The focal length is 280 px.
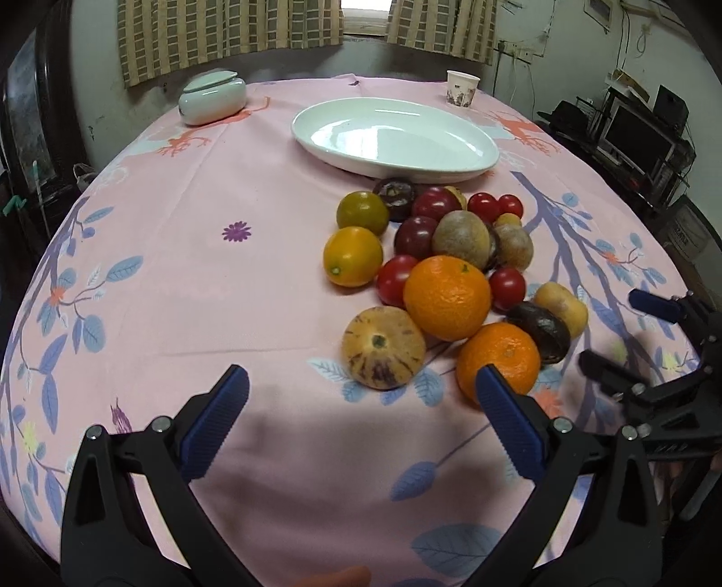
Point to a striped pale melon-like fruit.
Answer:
(382, 348)

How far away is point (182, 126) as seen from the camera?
1.282 feet

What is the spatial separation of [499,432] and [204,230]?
247mm

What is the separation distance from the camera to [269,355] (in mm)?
148

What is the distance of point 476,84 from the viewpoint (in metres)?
0.428

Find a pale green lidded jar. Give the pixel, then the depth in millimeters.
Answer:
(212, 97), 351 millimeters

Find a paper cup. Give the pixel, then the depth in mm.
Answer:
(461, 88), 438 mm

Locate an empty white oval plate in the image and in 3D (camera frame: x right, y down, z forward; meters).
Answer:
(469,158), at (0.139, -0.163, 0.308)

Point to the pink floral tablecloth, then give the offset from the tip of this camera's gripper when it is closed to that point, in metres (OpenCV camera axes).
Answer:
(190,280), offset (-0.125, -0.039, 0.045)

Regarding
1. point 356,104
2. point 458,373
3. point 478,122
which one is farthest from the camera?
point 478,122

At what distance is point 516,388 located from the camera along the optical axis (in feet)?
0.373

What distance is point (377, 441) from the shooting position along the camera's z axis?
123mm

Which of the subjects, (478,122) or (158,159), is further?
(478,122)

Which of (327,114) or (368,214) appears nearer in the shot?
(368,214)

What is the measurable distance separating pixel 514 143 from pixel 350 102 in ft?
0.937

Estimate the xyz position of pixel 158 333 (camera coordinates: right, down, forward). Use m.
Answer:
(-0.135, 0.031, 0.147)

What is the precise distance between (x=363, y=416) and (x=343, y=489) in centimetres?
4.0

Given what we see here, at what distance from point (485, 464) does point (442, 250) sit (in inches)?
4.90

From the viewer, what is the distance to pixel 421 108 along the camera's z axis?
369 millimetres

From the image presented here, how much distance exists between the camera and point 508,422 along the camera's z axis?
7.7cm

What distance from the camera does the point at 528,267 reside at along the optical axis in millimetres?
208

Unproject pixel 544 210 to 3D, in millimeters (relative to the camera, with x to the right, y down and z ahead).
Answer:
(220, -91, 269)
